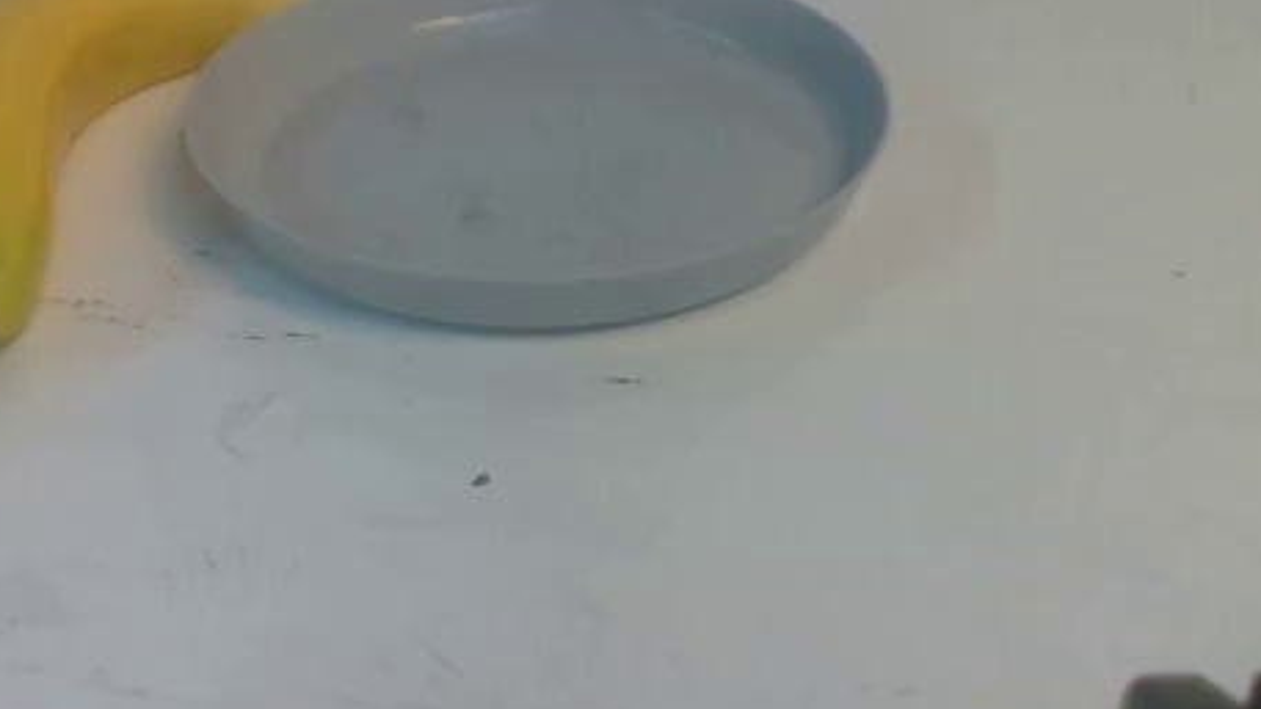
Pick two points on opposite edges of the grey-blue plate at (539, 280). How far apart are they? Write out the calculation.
True size ≈ 18.4 cm
Opposite edges: (186, 143), (881, 143)
Size in pixels = 881 - 186 = 695 px
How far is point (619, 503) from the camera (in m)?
0.357
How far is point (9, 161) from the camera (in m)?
0.400
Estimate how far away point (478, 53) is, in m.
0.501
